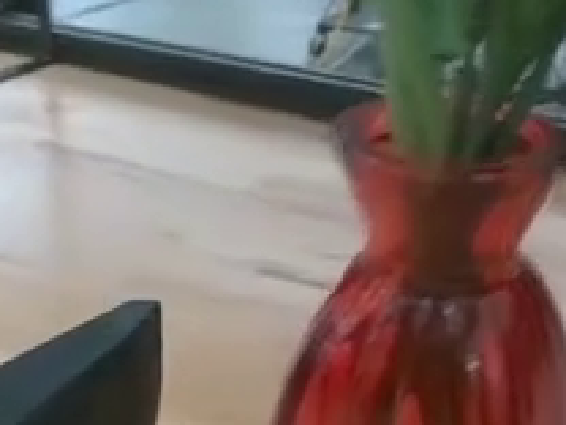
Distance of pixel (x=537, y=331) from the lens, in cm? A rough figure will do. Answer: 14
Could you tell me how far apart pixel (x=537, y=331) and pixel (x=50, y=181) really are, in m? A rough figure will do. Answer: 0.29
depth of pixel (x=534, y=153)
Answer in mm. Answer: 129
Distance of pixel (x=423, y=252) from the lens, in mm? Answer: 134
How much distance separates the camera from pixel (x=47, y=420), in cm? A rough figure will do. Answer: 8
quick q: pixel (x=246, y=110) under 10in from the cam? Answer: No.
